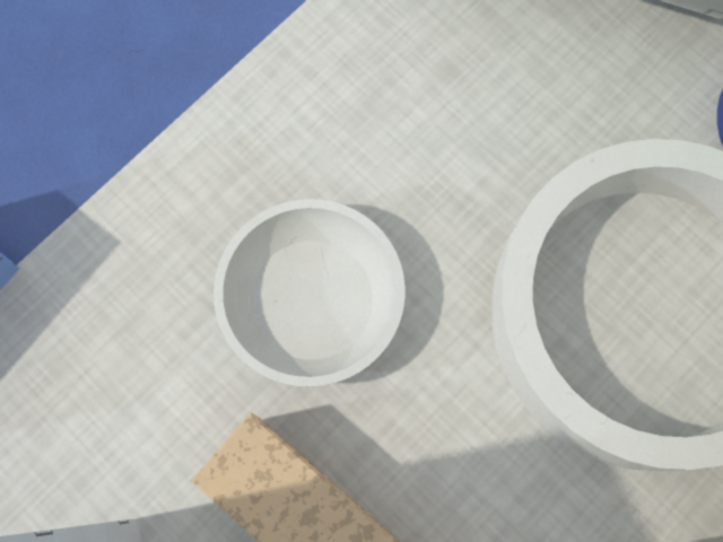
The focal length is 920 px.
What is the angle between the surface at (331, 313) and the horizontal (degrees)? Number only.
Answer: 0
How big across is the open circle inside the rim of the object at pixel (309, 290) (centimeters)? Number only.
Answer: 4.9
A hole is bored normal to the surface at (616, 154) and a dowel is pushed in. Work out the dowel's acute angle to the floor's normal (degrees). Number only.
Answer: 0
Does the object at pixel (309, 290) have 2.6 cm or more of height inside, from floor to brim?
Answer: No
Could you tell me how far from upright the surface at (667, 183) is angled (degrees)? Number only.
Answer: 0
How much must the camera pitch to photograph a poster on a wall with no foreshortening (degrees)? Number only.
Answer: 77
